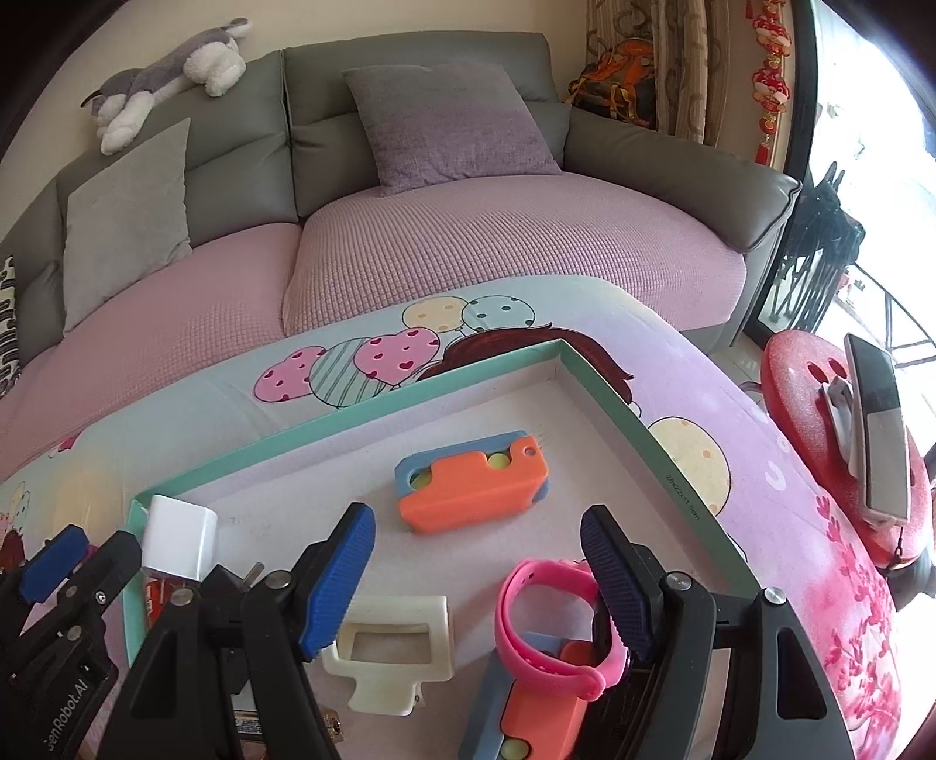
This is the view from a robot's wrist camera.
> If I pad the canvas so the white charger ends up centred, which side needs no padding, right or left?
Right
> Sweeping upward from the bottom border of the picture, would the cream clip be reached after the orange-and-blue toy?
No
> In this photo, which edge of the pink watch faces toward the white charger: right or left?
Left
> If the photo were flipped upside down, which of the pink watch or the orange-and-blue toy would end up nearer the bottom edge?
The orange-and-blue toy
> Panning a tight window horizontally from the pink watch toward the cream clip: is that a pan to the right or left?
Left
